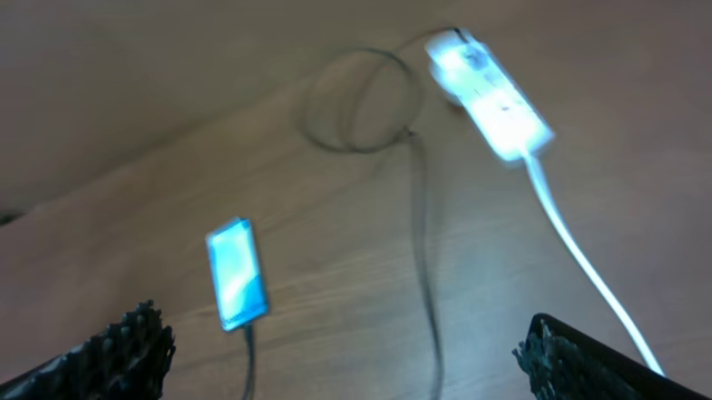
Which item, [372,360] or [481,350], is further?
[372,360]

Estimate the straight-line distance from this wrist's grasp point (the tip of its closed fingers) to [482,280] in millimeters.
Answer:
343

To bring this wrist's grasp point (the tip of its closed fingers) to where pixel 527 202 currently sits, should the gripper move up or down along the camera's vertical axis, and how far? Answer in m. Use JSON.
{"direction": "up", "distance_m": 0.030}

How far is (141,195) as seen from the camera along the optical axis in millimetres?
714

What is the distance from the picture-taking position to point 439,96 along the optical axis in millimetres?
523

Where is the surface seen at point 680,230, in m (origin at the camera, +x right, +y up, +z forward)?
(0.317, -0.031, 0.346)

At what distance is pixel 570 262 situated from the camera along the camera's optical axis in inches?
14.67

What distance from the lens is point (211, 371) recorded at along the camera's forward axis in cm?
49.0

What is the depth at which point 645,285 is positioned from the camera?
13.39 inches

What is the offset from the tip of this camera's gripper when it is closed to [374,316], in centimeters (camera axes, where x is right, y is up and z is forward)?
(2.6, -10.6, 33.8)

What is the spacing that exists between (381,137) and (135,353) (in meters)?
0.483

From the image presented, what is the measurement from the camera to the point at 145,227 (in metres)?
0.669

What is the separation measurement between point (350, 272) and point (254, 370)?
0.586 ft

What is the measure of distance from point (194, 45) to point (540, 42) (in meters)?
0.525

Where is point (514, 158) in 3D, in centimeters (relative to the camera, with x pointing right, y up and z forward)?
(19.7, 4.9, 43.9)

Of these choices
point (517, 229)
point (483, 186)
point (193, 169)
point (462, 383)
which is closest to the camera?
point (462, 383)

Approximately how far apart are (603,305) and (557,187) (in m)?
0.131

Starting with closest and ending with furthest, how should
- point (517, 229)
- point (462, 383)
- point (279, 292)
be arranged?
point (462, 383), point (517, 229), point (279, 292)

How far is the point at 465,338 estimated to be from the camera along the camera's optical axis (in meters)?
0.384

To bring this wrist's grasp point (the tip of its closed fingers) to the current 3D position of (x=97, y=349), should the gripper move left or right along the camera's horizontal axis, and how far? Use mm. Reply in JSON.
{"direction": "left", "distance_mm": 50}

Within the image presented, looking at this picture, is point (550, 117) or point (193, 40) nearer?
point (550, 117)

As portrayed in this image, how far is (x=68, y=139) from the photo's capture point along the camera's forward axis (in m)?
0.715

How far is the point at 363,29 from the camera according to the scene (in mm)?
613

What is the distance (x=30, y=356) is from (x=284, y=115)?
0.637 meters

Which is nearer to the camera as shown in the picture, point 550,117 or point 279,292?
point 550,117

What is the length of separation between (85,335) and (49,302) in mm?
151

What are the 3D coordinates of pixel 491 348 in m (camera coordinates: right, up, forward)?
(0.143, -0.155, 0.371)
